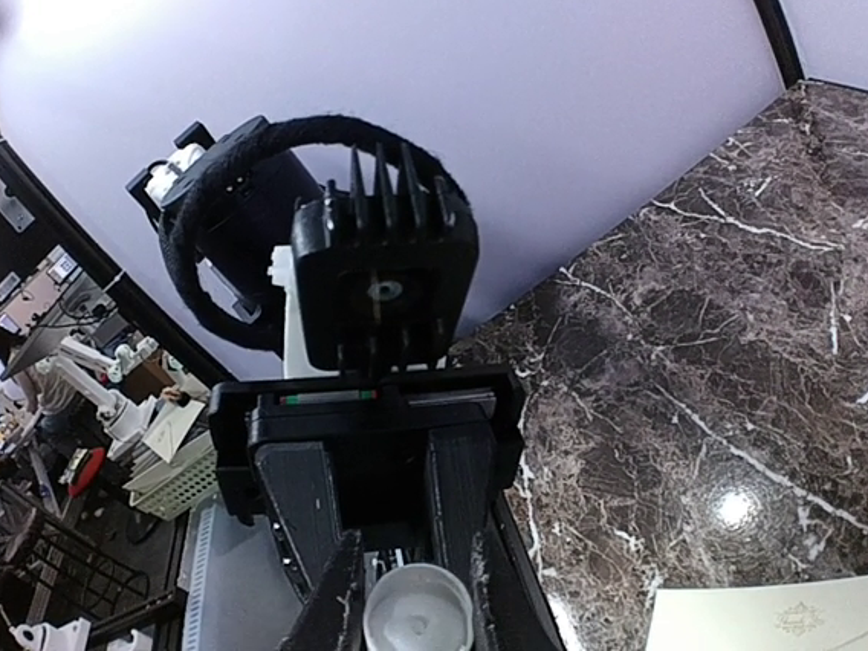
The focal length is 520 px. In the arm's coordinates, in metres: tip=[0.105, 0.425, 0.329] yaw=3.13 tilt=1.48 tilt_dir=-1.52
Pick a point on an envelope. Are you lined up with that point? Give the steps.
Envelope: at (766, 624)
Where the gripper would land if lowered straight down: below the picture
Error right in the picture ≈ 0.069 m
Error up in the picture ≈ 0.035 m
Picture right, in the arm's axes = (cos(yaw), sin(yaw)) = (cos(3.13), sin(3.13)) = (-1.000, 0.012)
Picture up, in the arm's axes = (-sin(yaw), cos(yaw)) = (-0.012, -1.000)
Move = error right × picture right + error up × picture up = 0.069 × (-1.000, 0.012) + 0.035 × (-0.012, -1.000) = (-0.069, -0.034) m
New position = tip + move = (0.105, 0.425) + (-0.069, -0.034) = (0.036, 0.391) m
Distance to move = √((-0.069)² + (-0.034)²) = 0.077 m
Lined up (within 0.02 m)? 0.077 ≥ 0.02, so no
